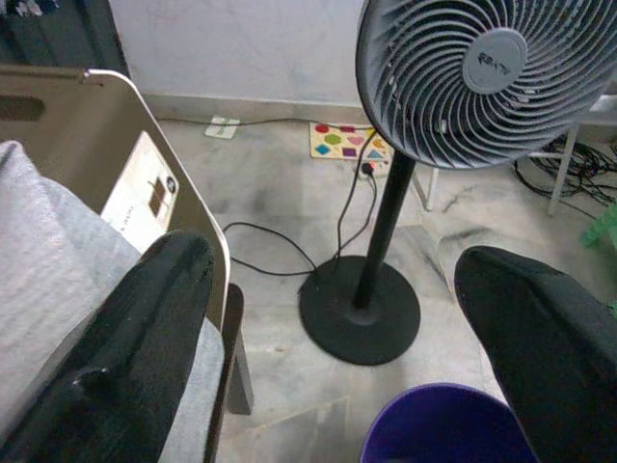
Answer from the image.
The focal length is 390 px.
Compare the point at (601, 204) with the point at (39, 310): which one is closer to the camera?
The point at (39, 310)
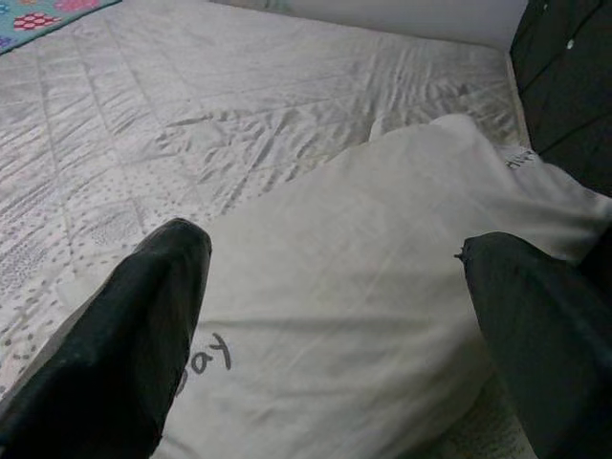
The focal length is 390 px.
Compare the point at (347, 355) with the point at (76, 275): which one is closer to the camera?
The point at (347, 355)
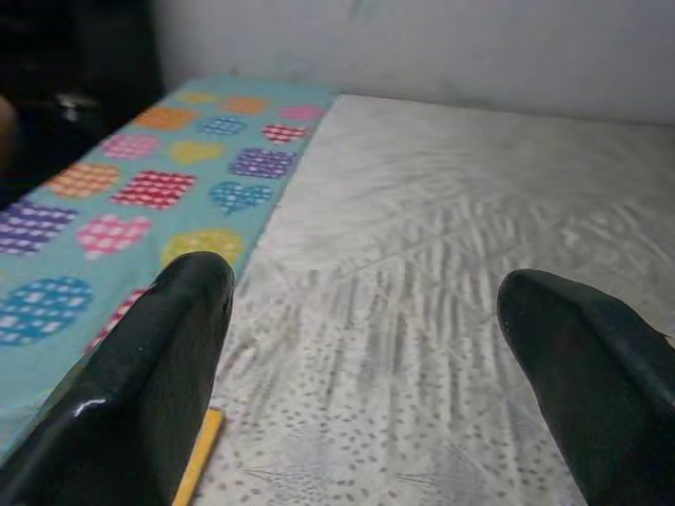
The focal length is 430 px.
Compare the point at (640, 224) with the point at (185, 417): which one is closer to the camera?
The point at (185, 417)
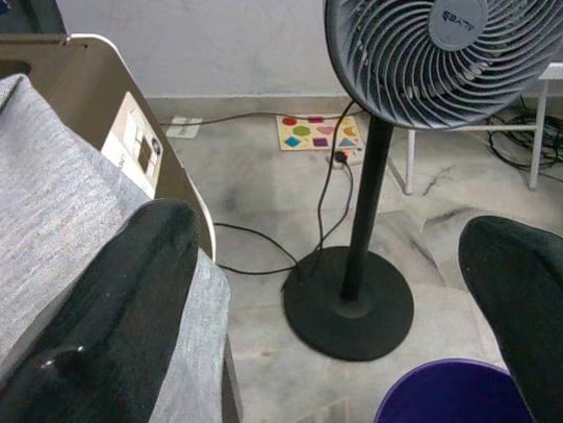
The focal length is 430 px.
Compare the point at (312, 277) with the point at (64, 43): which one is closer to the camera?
The point at (64, 43)
